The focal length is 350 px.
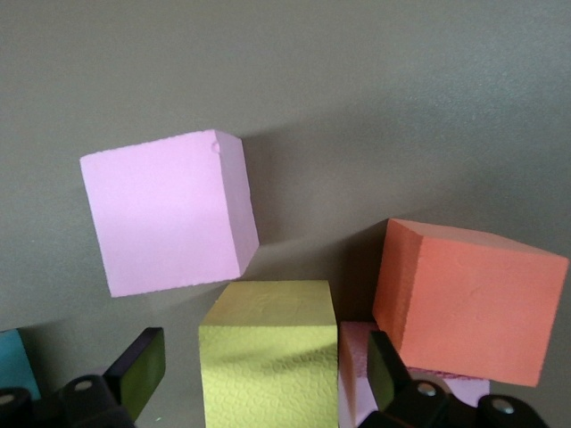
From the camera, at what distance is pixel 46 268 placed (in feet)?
0.705

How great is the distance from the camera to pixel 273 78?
0.639ft

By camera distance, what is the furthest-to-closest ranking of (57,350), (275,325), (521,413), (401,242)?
(57,350) > (401,242) > (275,325) > (521,413)

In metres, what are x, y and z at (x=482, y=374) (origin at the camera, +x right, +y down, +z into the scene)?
(0.087, 0.070, 0.153)

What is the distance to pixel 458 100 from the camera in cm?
19.3

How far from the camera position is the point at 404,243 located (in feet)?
0.549

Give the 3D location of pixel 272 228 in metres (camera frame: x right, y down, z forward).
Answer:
(-0.009, 0.006, 0.207)

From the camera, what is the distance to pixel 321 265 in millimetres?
209

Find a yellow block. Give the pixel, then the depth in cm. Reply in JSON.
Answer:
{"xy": [268, 352], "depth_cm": 15.0}

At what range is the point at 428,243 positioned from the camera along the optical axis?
147 millimetres

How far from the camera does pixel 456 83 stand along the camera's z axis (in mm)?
192

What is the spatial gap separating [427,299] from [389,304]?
0.103 ft

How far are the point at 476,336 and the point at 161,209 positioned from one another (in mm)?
147

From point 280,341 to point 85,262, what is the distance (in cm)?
14.1

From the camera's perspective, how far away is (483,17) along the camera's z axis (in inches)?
7.36

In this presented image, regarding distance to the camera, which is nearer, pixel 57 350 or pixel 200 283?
pixel 200 283

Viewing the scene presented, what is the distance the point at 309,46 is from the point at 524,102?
0.408ft
